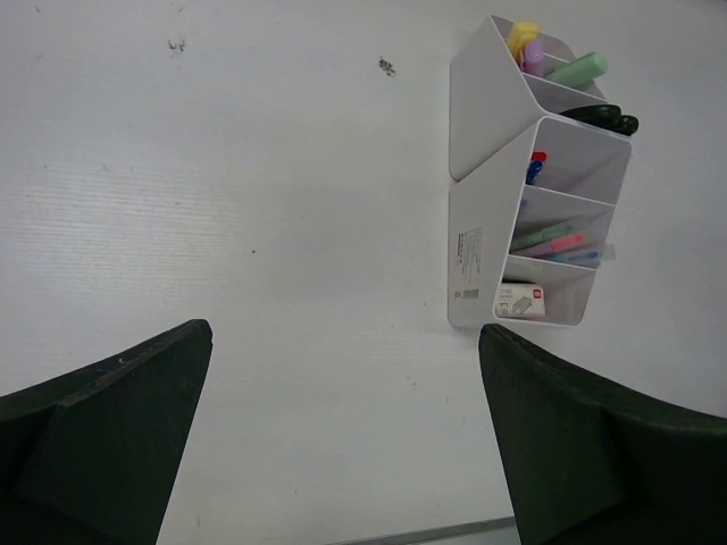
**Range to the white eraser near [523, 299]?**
About 39.5 cm

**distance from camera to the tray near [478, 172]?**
About 39.7 cm

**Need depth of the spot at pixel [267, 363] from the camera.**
About 35.5 cm

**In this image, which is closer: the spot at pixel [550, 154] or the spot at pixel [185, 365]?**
The spot at pixel [185, 365]

